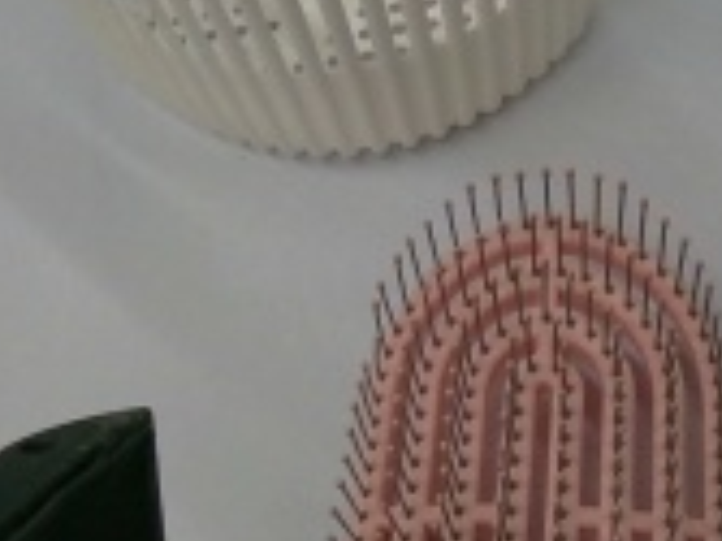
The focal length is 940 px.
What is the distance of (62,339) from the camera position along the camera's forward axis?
0.223 metres

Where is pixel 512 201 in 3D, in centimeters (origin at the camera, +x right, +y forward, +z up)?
(3.5, 21.6, 1.6)

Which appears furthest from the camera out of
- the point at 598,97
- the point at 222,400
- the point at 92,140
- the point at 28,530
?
the point at 92,140

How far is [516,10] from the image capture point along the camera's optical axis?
208 mm

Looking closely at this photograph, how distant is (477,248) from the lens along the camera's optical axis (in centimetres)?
18.8

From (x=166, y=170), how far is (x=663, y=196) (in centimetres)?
12.1

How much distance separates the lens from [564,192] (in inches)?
8.43

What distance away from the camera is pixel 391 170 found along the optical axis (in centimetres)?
22.9

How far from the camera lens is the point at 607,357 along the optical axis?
17.4 centimetres

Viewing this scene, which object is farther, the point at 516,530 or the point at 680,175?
the point at 680,175

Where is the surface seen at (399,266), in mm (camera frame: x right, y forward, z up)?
(9, 212, 1)

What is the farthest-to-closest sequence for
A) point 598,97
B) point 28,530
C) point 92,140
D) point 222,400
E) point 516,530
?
point 92,140 > point 598,97 > point 222,400 > point 516,530 > point 28,530

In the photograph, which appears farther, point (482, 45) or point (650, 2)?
point (650, 2)

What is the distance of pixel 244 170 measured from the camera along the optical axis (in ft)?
0.786

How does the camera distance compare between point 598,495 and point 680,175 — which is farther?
point 680,175

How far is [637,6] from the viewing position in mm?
242

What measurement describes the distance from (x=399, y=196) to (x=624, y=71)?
0.064 m

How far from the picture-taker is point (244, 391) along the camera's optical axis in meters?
0.204

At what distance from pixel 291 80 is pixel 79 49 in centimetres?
9.4

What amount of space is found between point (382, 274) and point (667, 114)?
0.257 ft

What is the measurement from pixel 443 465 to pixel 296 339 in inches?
1.96

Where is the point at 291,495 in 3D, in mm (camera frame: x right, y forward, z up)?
(-13, 188, -45)

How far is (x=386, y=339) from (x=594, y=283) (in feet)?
0.143
